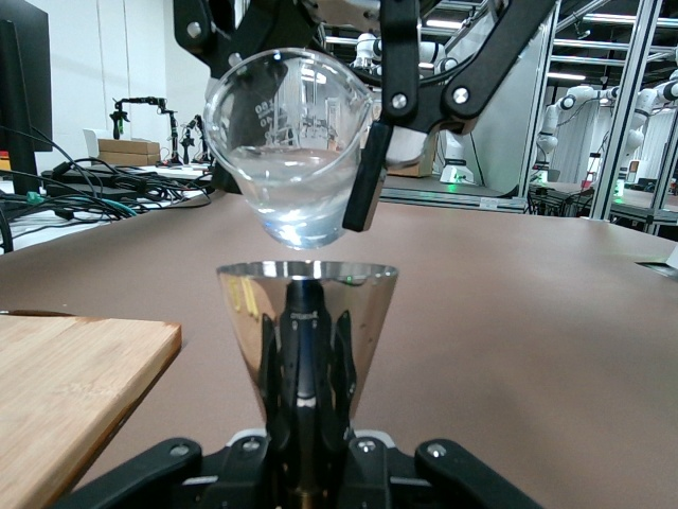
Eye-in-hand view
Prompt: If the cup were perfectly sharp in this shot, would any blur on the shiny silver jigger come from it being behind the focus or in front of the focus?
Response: In front of the focus

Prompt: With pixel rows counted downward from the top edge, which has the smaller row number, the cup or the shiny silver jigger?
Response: The cup

